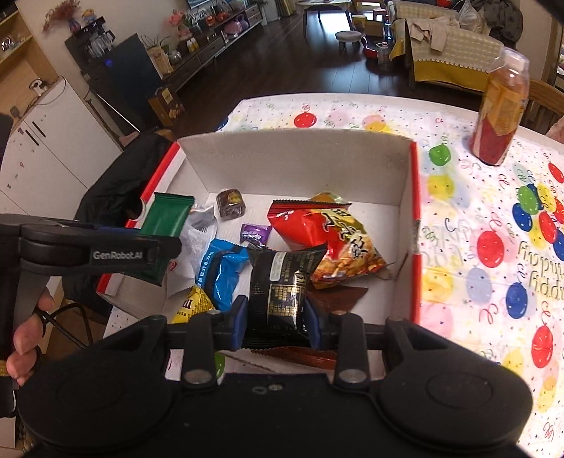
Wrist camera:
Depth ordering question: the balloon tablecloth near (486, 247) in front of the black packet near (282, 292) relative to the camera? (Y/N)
N.
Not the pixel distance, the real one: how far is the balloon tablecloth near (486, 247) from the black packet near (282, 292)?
277 millimetres.
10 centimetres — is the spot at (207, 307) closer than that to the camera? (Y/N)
N.
